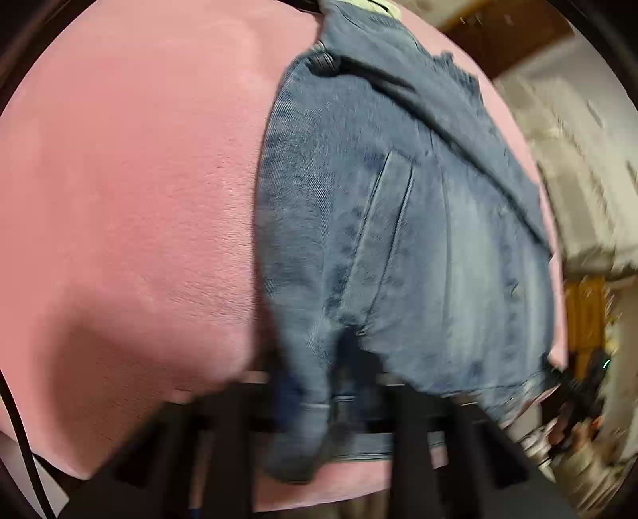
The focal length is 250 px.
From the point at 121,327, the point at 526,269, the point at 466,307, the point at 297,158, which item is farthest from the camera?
the point at 526,269

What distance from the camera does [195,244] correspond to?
104mm

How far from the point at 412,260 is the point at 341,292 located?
66mm

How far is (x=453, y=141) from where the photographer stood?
0.772 feet

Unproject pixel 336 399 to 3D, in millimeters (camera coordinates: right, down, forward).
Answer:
(9, 60, 105)

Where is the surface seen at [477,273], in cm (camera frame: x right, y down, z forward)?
(16.3, 0.1, 21.1)

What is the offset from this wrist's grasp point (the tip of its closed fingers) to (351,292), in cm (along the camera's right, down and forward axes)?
(2.0, -2.3, 0.8)

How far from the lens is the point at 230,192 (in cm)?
11.6

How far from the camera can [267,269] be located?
118 millimetres

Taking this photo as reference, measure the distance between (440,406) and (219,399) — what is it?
0.234 feet

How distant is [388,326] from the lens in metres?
0.149

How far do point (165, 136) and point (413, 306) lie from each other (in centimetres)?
19.1

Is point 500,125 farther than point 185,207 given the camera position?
Yes

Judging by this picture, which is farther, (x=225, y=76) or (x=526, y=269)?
(x=526, y=269)

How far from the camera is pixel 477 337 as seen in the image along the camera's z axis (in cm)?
19.8

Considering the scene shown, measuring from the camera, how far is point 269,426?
0.065 metres

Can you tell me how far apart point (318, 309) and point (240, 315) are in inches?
1.50

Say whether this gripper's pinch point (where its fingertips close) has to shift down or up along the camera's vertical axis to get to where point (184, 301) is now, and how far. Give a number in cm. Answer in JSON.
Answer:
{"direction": "up", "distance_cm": 2.1}

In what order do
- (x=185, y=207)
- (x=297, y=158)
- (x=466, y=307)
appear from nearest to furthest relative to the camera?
(x=185, y=207) < (x=297, y=158) < (x=466, y=307)

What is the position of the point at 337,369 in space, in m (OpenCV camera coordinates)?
(0.010, 0.047, 0.112)

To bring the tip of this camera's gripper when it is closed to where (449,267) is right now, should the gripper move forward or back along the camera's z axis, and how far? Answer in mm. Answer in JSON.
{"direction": "forward", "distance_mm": 58}

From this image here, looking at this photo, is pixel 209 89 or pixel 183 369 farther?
pixel 209 89

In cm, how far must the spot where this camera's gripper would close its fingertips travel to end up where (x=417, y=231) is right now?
10.9

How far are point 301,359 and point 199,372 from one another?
4.8cm

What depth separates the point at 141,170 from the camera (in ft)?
0.311

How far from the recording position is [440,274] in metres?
0.180

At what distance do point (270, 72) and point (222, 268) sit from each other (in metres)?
0.158
